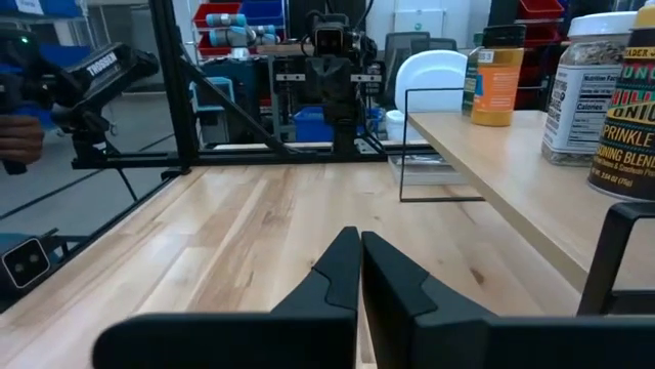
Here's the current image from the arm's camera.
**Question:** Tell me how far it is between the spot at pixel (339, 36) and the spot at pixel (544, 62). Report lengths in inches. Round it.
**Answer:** 199 inches

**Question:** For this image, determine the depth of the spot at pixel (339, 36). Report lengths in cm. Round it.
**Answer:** 53 centimeters

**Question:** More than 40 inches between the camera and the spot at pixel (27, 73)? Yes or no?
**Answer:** no

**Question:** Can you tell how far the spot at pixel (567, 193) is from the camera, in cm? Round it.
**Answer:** 22 centimeters

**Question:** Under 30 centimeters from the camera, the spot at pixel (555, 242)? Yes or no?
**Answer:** yes

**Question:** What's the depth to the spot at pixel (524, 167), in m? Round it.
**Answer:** 0.26 meters

